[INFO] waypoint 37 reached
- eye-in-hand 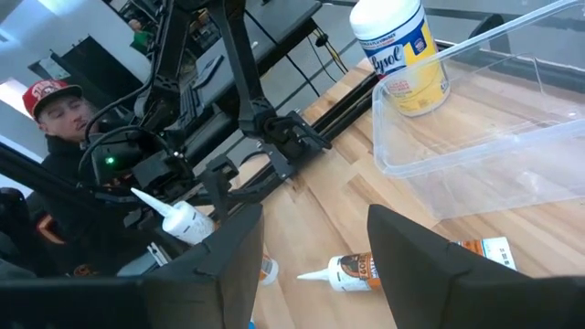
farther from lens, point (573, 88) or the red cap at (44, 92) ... The red cap at (44, 92).
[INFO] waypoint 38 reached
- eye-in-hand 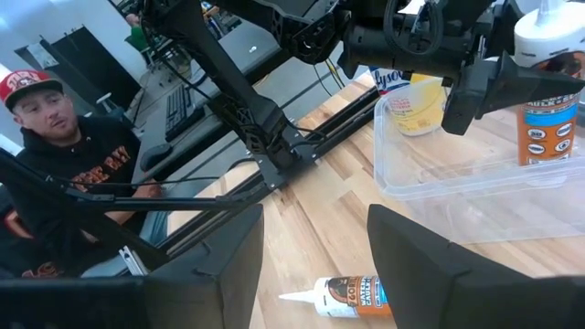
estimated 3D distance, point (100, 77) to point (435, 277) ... 236 inches.
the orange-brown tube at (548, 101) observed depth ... 11 inches.
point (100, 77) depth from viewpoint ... 193 inches.
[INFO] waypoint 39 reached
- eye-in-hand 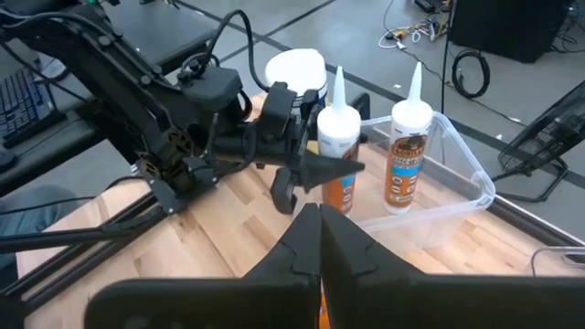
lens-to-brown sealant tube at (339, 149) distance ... 14 inches.
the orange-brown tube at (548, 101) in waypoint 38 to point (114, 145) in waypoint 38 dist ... 53 inches.
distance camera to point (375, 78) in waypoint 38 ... 19 inches.
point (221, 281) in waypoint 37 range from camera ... 2 inches.
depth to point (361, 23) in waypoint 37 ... 18 inches.
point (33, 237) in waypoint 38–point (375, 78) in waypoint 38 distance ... 55 inches.
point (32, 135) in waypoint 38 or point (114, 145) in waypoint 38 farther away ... Point (114, 145) in waypoint 38.
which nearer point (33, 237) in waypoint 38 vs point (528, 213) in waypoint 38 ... Point (528, 213) in waypoint 38.
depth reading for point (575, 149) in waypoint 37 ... 11 inches.
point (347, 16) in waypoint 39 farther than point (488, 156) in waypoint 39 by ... 51 inches.
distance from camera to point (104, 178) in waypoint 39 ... 73 inches.
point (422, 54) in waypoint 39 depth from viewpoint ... 89 inches.
